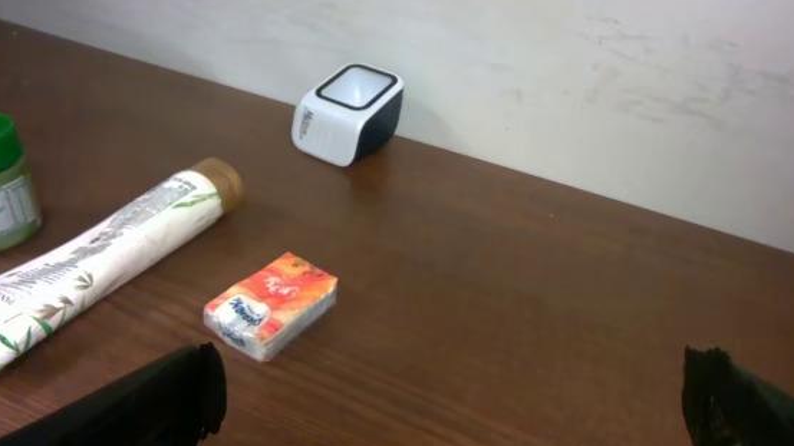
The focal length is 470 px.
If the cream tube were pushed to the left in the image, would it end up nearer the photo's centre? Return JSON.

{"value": "no"}

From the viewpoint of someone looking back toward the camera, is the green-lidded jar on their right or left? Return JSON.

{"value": "right"}

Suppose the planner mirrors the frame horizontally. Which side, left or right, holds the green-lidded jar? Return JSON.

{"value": "right"}

